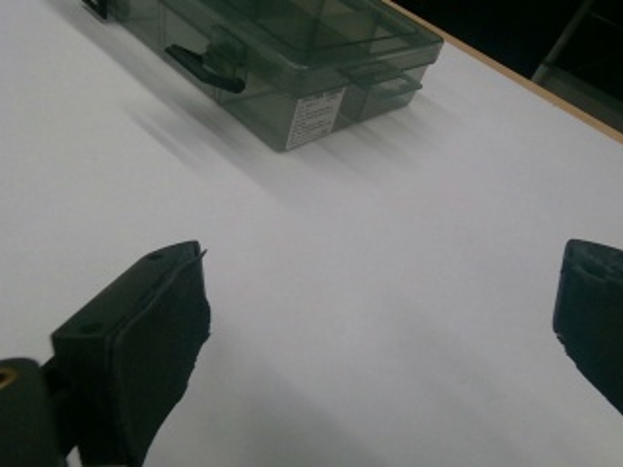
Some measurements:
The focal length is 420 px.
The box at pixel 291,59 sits 18 centimeters from the camera.
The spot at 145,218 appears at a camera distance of 16 centimeters.
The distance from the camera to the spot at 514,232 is 22 centimeters.
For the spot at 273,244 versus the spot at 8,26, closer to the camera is the spot at 273,244.
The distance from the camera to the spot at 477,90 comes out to 34 centimeters.
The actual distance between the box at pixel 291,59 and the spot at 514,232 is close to 14 centimeters.
